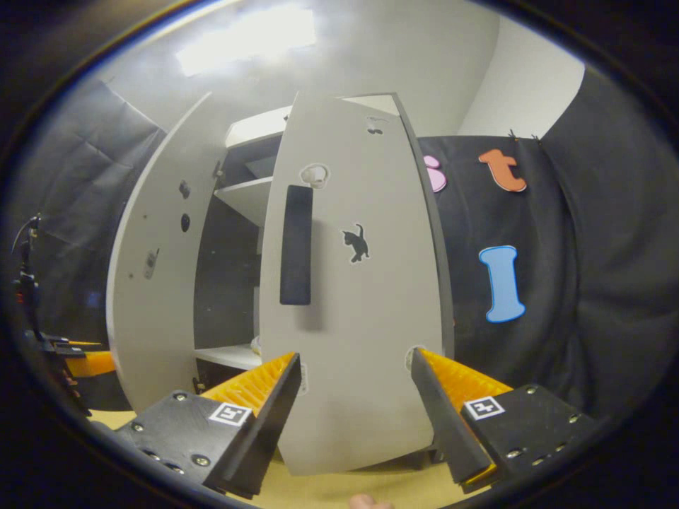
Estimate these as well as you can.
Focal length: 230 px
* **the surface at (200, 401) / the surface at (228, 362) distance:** 38 cm
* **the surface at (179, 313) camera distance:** 37 cm
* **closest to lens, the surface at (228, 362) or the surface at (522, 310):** the surface at (228, 362)
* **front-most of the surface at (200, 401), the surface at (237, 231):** the surface at (200, 401)
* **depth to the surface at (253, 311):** 66 cm
